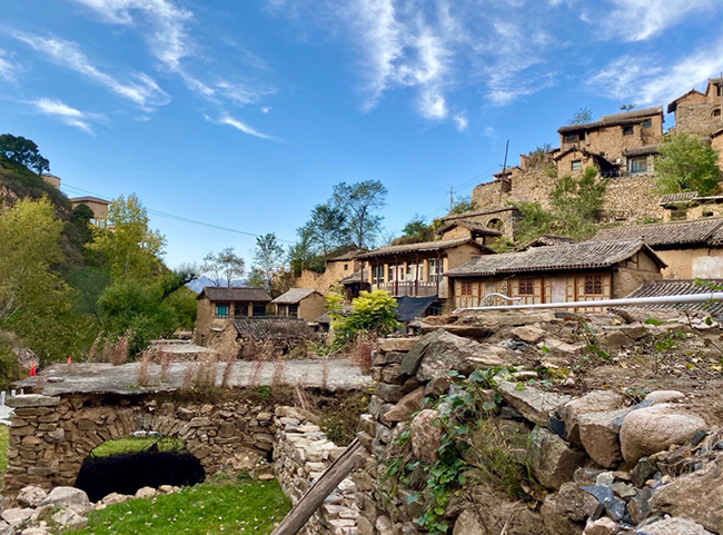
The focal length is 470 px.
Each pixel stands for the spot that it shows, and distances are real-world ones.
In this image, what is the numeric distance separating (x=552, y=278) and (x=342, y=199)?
30.3m

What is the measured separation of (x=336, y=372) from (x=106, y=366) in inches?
243

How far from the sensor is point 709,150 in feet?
103

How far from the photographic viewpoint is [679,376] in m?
2.67

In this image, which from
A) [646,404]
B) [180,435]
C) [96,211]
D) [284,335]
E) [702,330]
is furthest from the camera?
[96,211]

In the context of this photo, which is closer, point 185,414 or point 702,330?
point 702,330

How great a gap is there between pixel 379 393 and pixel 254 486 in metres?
5.48

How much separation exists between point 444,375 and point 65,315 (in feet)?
93.9

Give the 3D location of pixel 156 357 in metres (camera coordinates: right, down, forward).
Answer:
(-5.43, 2.38, 12.36)

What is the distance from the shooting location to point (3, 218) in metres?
24.9

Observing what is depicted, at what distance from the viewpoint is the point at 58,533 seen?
6.50 m

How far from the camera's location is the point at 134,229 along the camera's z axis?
108 feet

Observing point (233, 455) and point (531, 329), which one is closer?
point (531, 329)

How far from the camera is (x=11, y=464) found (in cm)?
814

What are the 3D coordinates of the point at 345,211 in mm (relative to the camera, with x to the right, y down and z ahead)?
(-1602, -5523, 46375)

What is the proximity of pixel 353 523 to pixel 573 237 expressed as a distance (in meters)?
30.0

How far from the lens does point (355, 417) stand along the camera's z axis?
8406mm

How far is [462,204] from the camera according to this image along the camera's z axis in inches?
1783

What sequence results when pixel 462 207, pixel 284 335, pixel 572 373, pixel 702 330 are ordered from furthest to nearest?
pixel 462 207, pixel 284 335, pixel 702 330, pixel 572 373

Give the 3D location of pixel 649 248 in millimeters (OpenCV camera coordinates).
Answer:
(10486, -690, 17031)

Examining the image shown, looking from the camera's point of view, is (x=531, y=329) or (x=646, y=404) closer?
(x=646, y=404)

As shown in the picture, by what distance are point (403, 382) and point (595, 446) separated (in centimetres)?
202

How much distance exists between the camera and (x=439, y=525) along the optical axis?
2615mm
